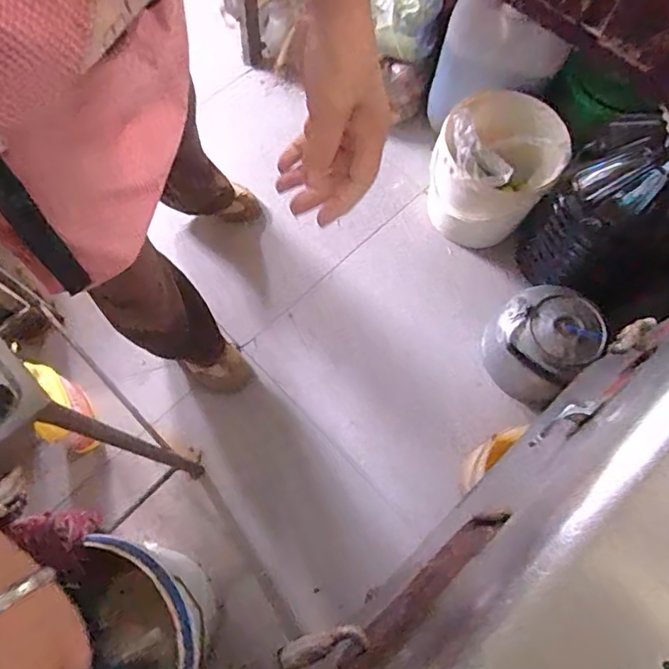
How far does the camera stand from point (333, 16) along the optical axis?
36.3cm

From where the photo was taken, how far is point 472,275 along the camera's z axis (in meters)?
1.347

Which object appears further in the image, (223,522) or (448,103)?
(448,103)

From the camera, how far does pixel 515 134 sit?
120.3cm

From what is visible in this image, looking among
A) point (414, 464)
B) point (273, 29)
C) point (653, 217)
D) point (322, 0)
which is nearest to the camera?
point (322, 0)

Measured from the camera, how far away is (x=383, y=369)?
125.8cm

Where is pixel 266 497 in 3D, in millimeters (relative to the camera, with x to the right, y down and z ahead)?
(-145, 344, 1127)

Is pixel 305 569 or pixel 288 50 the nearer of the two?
pixel 305 569

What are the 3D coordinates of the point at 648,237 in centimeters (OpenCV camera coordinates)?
(57.7, -17.8, 102.6)

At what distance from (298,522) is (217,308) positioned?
507 mm

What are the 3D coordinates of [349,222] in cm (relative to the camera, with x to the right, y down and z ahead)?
(3.5, -28.6, 137.5)

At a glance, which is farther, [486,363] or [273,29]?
[273,29]

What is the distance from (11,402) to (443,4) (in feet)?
4.284

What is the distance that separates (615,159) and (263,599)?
108.2 centimetres

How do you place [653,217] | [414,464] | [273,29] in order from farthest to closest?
[273,29] > [414,464] > [653,217]

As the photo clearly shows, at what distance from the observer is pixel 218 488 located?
44.12 inches

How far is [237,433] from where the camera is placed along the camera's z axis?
116.5 centimetres

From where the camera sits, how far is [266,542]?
1088 mm

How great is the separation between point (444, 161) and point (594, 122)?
284 mm

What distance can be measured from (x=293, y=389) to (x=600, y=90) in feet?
2.767

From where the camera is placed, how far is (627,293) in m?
1.108

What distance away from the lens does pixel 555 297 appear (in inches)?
45.51

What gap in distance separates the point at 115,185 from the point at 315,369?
2.299ft
